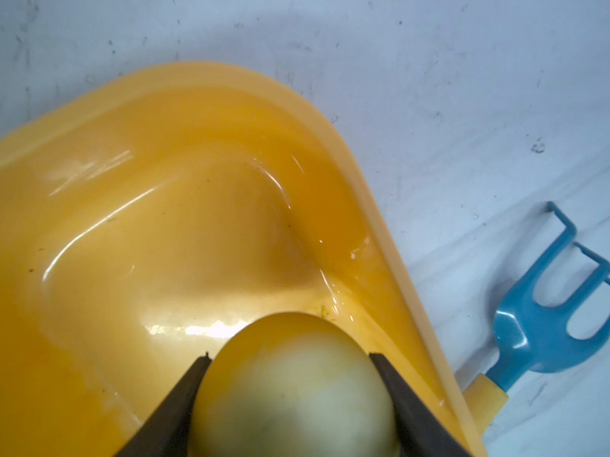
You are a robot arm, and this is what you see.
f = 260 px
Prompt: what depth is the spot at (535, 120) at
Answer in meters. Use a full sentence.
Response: Looking through the camera, the spot at (535, 120) is about 0.169 meters away.

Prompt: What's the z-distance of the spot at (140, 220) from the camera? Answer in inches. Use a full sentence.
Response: Relative to the camera, the spot at (140, 220) sits at a depth of 4.8 inches.

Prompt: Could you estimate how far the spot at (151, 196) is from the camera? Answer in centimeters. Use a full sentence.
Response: From where the picture was taken, the spot at (151, 196) is about 12.2 centimeters away.

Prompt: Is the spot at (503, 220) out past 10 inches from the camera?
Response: no

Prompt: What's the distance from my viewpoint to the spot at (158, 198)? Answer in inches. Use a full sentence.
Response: Measured from the camera, the spot at (158, 198) is 4.9 inches away.

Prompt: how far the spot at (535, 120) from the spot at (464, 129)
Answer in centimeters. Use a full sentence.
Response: In the real scene, the spot at (535, 120) and the spot at (464, 129) are separated by 5.0 centimeters, point to point.

